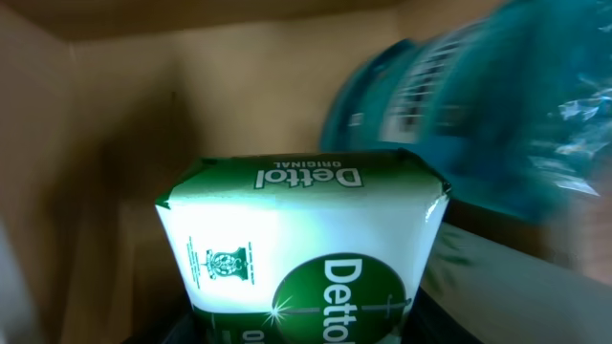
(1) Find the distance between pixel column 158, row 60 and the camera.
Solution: 16.1 centimeters
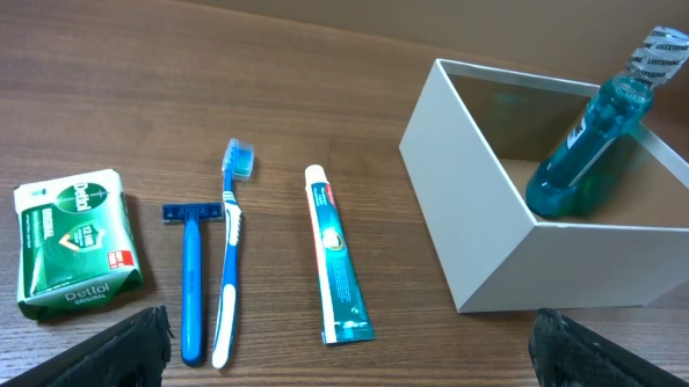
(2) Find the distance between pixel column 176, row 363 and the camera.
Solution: 20.9 centimeters
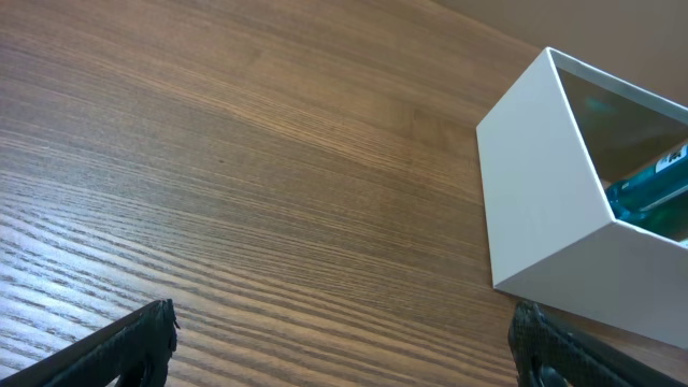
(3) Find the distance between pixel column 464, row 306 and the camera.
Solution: 24.5 centimeters
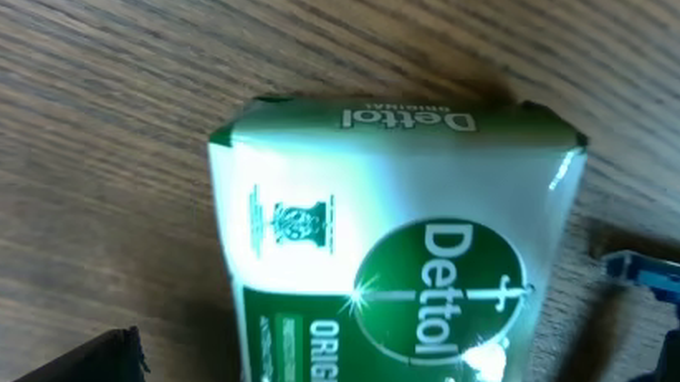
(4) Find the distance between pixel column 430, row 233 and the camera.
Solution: 8.2 centimeters
